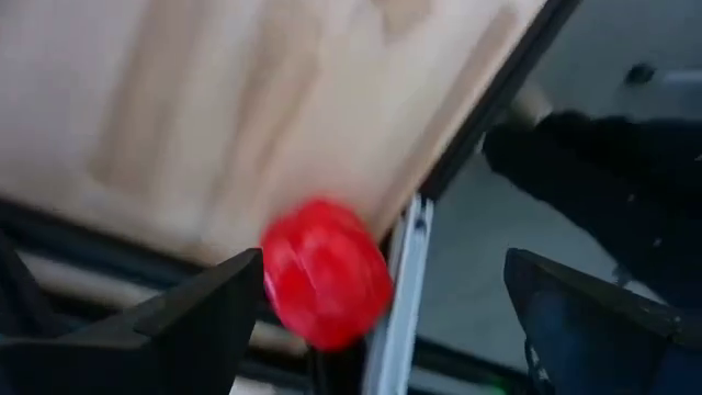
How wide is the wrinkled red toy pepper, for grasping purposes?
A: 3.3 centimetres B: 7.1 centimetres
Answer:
B
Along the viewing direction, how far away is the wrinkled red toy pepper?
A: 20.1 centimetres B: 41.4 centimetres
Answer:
A
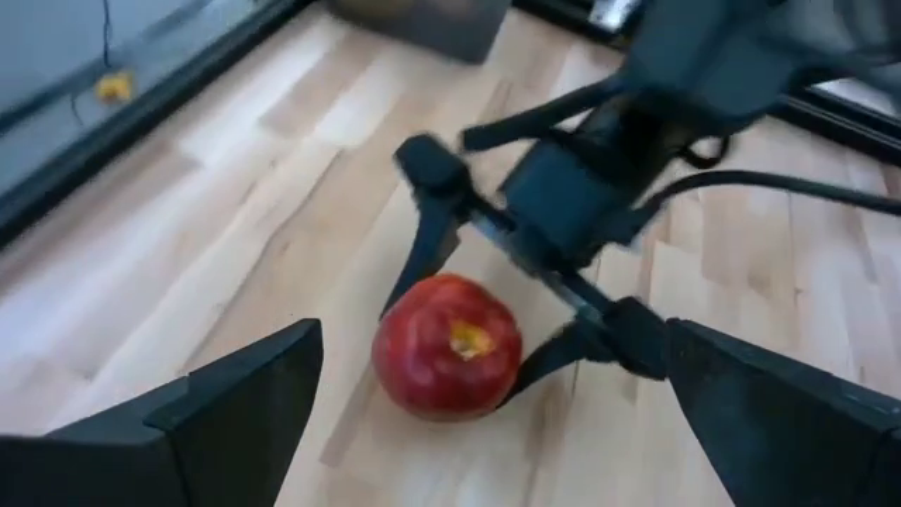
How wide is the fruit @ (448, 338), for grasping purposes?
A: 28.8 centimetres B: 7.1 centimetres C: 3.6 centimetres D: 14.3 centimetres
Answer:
B
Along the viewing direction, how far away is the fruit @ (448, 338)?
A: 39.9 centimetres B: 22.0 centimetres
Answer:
B
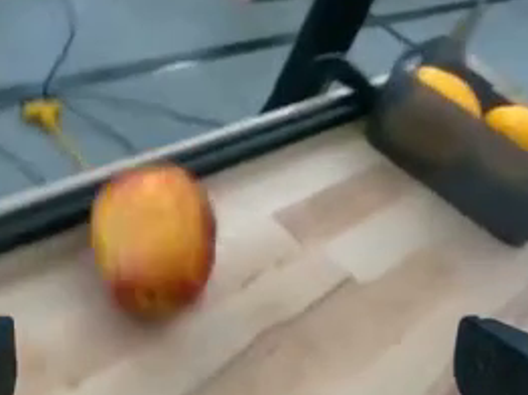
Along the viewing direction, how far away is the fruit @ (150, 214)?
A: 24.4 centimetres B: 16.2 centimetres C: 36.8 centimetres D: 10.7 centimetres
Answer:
C
